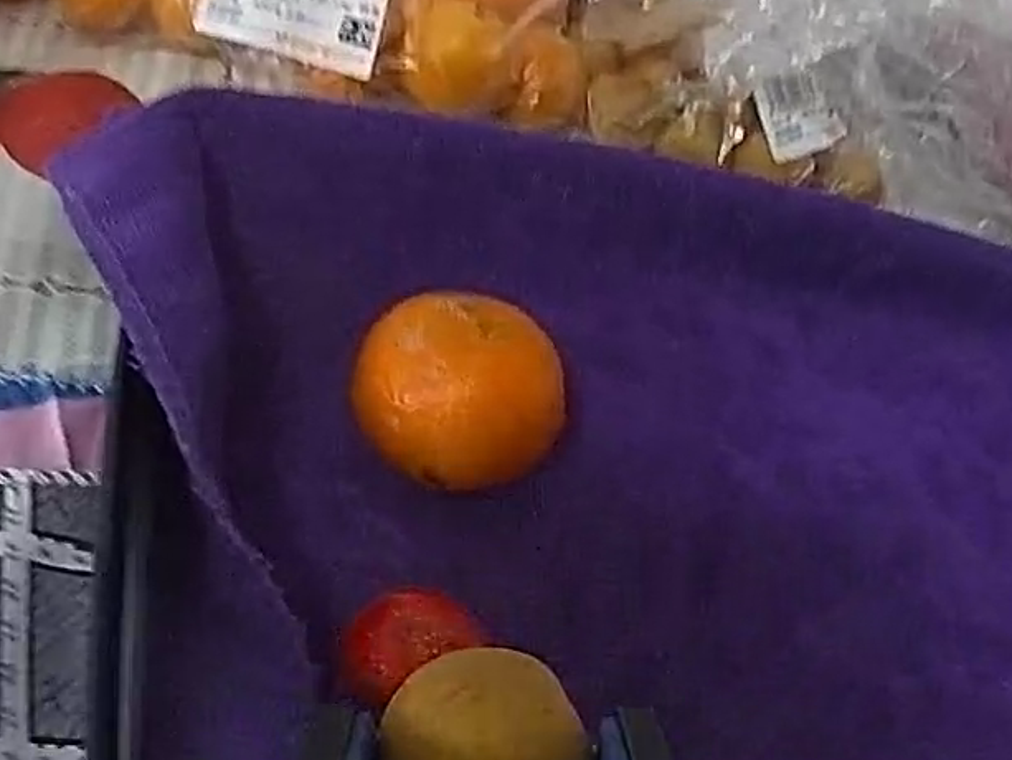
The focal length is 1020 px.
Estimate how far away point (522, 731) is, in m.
0.117
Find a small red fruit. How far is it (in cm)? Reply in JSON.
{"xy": [395, 631], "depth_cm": 16.4}
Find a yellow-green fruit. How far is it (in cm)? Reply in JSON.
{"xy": [486, 750], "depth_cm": 11.5}
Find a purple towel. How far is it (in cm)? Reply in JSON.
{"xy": [808, 534], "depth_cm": 23.0}
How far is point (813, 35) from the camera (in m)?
0.277
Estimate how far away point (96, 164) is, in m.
0.190
